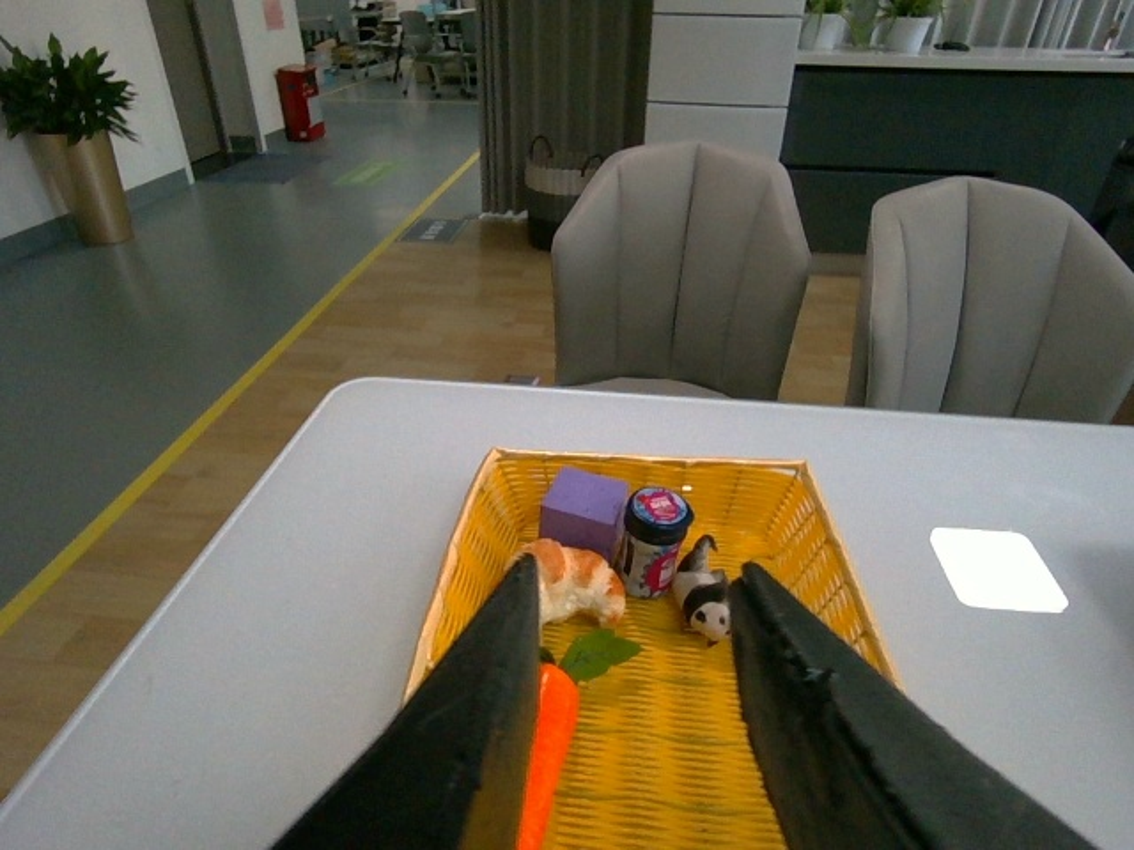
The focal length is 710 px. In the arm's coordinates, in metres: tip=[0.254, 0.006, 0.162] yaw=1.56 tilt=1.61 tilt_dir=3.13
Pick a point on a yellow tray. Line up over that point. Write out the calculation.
Yellow tray: at (660, 774)
Going straight down, the gripper lands: below the image
Error right in the image ~ 0.058 m
Error up in the image ~ 0.196 m
Image right, in the arm's axes = (cos(yaw), sin(yaw)) = (cos(1.56), sin(1.56)) = (0.011, 1.000)
Image up, in the arm's axes = (-sin(yaw), cos(yaw)) = (-1.000, 0.011)
Move = error right * image right + error up * image up = 0.058 * (0.011, 1.000) + 0.196 * (-1.000, 0.011) = (-0.195, 0.060) m
Goal = tip + move = (0.254, 0.006) + (-0.195, 0.060) = (0.059, 0.066) m
Distance to move = sqrt((-0.195)**2 + 0.060**2) = 0.204 m
Lined up already (within 0.02 m)? 0.204 >= 0.02, so no
